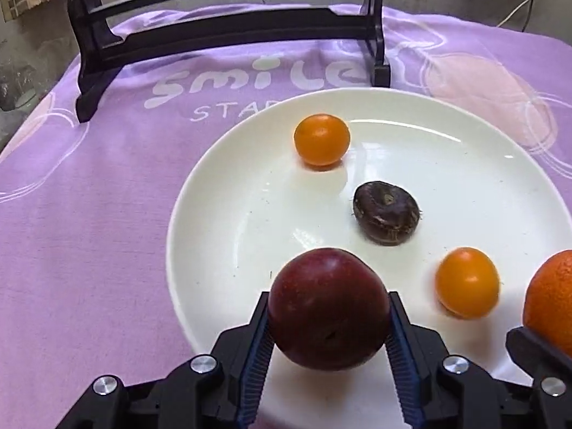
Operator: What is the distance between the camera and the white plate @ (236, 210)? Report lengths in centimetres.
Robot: 21.4 centimetres.
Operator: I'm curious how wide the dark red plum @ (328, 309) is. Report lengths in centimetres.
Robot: 3.9 centimetres.
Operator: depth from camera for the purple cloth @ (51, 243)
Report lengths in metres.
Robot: 0.196 metres.
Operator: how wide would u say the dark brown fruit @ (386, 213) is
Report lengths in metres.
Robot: 0.041 metres.
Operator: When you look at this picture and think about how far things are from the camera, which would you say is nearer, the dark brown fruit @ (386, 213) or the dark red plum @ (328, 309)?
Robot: The dark red plum.
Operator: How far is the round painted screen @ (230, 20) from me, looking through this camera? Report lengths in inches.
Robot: 12.5 inches.
